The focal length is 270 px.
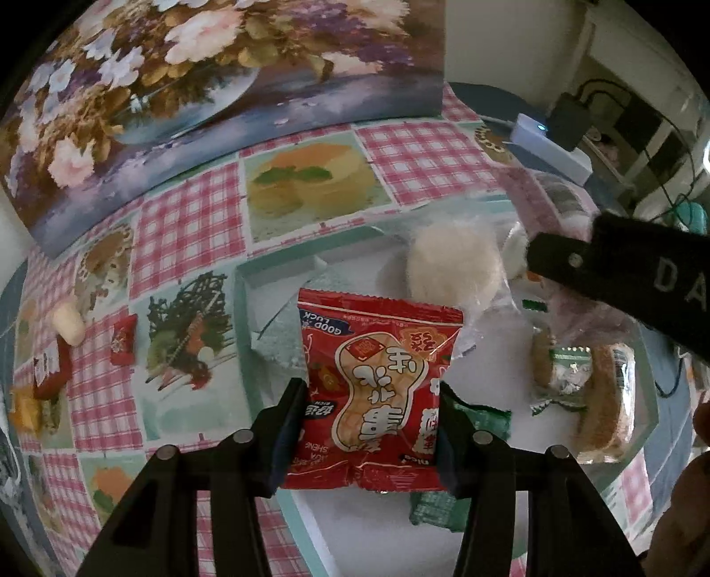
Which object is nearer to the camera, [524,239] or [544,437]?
[544,437]

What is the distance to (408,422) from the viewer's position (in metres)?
0.087

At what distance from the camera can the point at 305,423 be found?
90 mm

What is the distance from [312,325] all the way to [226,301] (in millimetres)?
116

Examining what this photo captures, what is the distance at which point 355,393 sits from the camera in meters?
0.091

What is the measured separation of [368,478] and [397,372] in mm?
39

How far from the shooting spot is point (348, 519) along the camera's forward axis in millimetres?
133

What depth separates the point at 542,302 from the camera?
6.43 inches

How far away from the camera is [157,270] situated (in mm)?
189

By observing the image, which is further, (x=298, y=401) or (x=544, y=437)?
(x=544, y=437)

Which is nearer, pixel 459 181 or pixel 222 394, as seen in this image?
pixel 222 394

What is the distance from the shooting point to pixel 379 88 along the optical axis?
218 millimetres

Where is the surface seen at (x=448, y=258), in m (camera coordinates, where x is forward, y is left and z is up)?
(0.143, -0.049, 0.029)

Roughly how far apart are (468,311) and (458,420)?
0.073m

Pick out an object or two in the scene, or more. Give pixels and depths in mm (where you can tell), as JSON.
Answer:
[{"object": "green-and-white packet", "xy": [564, 377], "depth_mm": 138}, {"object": "small red candy", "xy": [123, 340]}, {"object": "red peanut snack packet", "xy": [375, 391], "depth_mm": 90}, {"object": "cream-coloured jelly cup", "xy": [69, 326]}, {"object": "checked tablecloth", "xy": [187, 227], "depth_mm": 203}, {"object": "mint-green tray", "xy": [243, 306], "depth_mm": 157}]

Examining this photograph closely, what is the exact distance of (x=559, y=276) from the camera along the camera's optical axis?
0.084 metres

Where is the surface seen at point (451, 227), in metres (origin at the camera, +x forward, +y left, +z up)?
(0.146, -0.053, 0.048)

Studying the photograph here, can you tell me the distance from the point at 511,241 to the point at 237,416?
0.787ft
